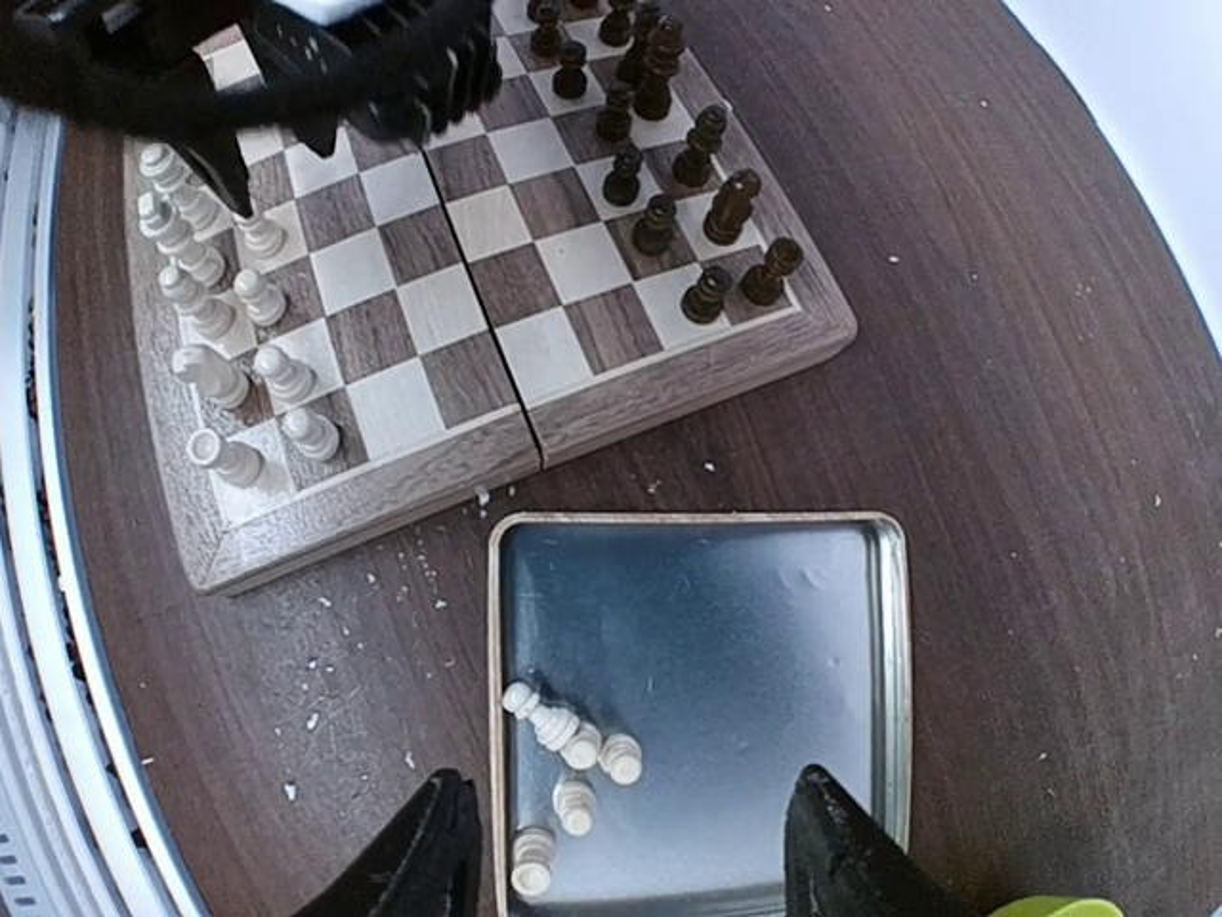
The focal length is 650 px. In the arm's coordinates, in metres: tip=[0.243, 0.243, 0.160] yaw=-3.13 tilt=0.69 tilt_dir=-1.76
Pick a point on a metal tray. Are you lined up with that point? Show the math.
Metal tray: at (841, 574)
Going straight down, the gripper lands at: (568, 699)
Gap right in the image ≈ 0.114 m
Gap up in the image ≈ 0.047 m
Image right, in the arm's axes = (cos(yaw), sin(yaw)) = (cos(-3.13), sin(-3.13)) = (-1.000, -0.012)
Image up, in the arm's axes = (-sin(yaw), cos(yaw)) = (0.012, -1.000)
Move = gap right × image right + gap up × image up = 0.114 × (-1.000, -0.012) + 0.047 × (0.012, -1.000) = (-0.113, -0.048) m
Target = tip + move = (0.243, 0.243) + (-0.113, -0.048) = (0.130, 0.195) m
Length of the move = √((-0.113)² + (-0.048)²) = 0.123 m
Lined up (within 0.02 m)? 0.123 ≥ 0.02, so no
